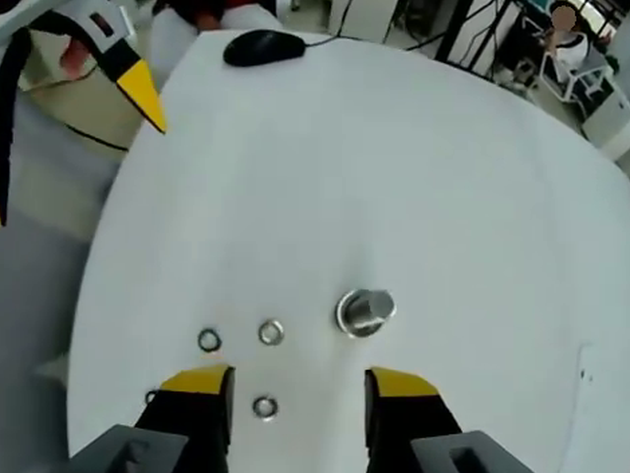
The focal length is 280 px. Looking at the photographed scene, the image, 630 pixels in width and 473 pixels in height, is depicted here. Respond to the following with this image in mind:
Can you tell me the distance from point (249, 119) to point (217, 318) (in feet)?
0.672

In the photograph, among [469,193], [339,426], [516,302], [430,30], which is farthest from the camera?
[430,30]

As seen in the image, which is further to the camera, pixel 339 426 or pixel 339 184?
pixel 339 184

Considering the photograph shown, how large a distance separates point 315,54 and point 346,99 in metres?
0.107

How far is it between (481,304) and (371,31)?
180.6 centimetres

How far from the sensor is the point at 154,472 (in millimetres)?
39

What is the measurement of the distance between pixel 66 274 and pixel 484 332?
1.344 ft

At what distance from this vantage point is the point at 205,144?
26.4cm

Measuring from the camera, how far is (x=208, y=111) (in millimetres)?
282

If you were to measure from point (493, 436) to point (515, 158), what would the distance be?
34.6cm

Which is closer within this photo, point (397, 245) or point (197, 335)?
point (197, 335)

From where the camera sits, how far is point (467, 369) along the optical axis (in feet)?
0.686

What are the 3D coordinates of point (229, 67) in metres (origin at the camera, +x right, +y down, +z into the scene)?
(-0.107, -0.226, 0.317)

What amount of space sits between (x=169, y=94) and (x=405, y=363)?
0.389m

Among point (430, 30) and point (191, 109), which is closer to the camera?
point (191, 109)

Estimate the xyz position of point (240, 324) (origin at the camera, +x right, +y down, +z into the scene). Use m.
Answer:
(-0.056, 0.068, 0.204)

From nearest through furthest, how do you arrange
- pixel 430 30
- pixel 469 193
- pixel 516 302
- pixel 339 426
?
pixel 339 426
pixel 516 302
pixel 469 193
pixel 430 30

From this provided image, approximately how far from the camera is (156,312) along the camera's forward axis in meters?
0.198

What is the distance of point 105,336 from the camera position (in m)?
0.182

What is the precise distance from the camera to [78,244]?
8.41 inches

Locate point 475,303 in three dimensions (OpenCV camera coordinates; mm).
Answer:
(153, 61, 233)

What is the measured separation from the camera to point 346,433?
0.181 metres

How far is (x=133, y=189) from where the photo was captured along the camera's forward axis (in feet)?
0.777
